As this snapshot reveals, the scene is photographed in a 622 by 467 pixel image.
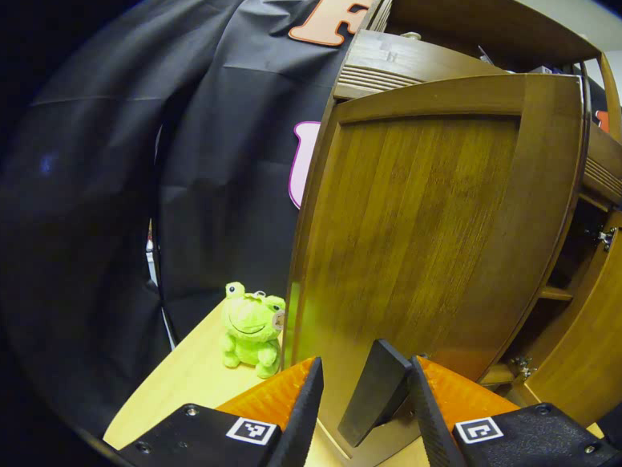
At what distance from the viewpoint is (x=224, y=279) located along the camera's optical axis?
0.74m

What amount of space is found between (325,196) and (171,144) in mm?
457

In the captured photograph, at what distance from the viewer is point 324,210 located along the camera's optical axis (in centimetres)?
31.0

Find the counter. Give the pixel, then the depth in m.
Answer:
(175,387), 0.393 m

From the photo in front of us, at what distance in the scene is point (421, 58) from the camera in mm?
239

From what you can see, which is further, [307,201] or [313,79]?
[313,79]

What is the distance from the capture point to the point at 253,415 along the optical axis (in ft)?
0.24

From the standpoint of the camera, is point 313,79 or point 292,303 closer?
point 292,303

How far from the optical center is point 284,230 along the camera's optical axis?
709 millimetres

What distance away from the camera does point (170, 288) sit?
2.096 ft

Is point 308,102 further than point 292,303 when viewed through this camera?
Yes

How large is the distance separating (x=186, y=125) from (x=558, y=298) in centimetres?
90.5

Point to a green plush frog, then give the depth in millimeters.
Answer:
(252,327), 482 millimeters

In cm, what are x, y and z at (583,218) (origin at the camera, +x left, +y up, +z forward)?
(-54.6, 4.8, 29.9)

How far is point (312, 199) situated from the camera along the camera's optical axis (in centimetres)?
33.5

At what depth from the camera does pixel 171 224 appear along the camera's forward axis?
582mm

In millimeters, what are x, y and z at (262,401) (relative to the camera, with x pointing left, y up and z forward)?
(25, -77, 84)

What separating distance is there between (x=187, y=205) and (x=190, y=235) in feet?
0.29

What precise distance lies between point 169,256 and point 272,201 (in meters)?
0.33
